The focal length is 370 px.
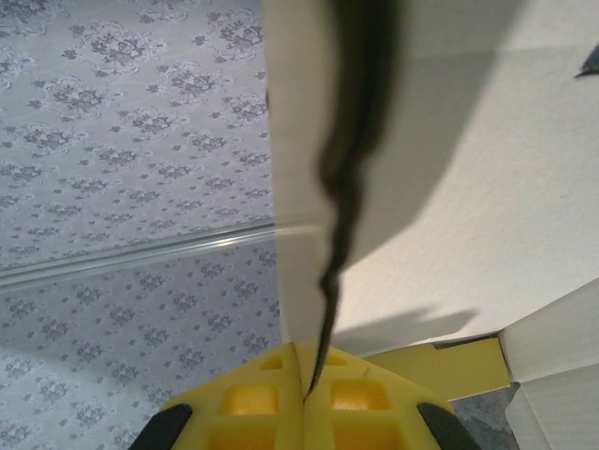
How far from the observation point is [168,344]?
0.735 metres

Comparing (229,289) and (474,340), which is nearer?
(474,340)

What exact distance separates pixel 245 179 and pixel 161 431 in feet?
2.017

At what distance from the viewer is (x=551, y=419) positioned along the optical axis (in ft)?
0.612

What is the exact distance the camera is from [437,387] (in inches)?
7.89

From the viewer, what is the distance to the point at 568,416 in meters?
0.176

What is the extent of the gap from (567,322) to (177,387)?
70.2 cm

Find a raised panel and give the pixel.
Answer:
(468, 141)

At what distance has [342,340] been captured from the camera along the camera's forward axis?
0.182 m

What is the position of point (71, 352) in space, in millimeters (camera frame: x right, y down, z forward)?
(-455, 253, 718)

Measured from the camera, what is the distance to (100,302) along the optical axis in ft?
2.496

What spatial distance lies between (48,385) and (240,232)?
0.472 metres

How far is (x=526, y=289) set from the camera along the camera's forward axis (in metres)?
0.158

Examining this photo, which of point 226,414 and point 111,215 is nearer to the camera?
point 226,414

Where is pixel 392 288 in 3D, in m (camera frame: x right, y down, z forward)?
(0.036, 0.024, 0.142)

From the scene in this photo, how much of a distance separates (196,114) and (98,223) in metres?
0.334

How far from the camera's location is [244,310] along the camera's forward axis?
30.39 inches

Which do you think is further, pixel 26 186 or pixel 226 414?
pixel 26 186
